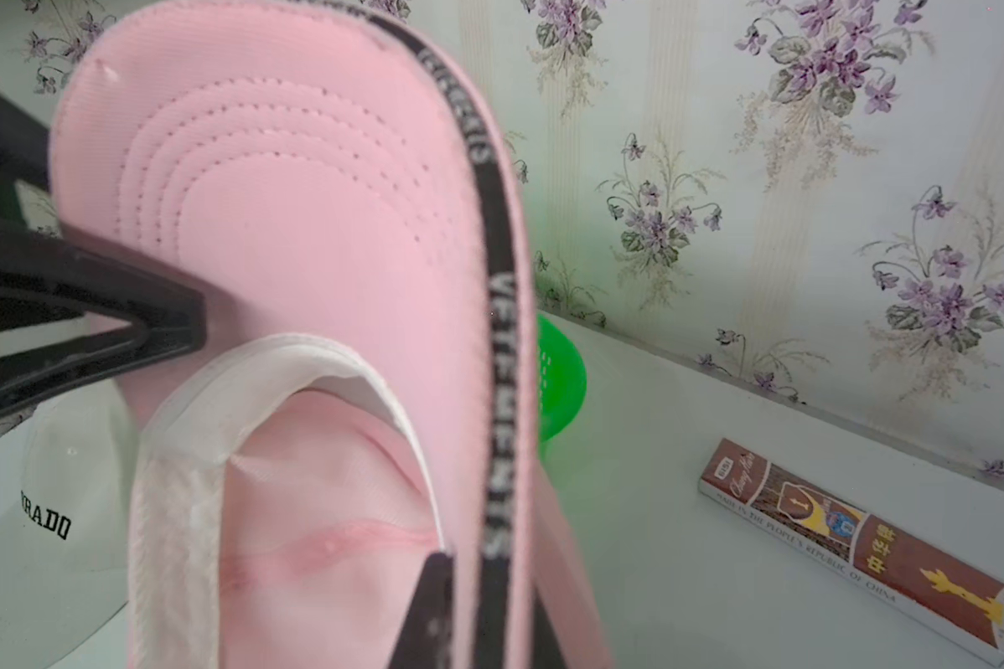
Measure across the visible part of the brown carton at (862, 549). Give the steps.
Actual span: about 5.0 cm
Opposite edges: (847, 576), (881, 518)
Apparent span = sqrt((881 - 847)^2 + (576 - 518)^2) = 67 px
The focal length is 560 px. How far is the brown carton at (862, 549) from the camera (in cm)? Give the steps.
Distance = focal length * actual span / apparent span = 560 * 5.0 / 67 = 41.8 cm
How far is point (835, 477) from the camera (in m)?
0.458
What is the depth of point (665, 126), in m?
0.517
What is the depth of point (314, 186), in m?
0.122
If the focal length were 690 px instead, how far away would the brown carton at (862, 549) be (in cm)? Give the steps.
Distance = focal length * actual span / apparent span = 690 * 5.0 / 67 = 51.5 cm
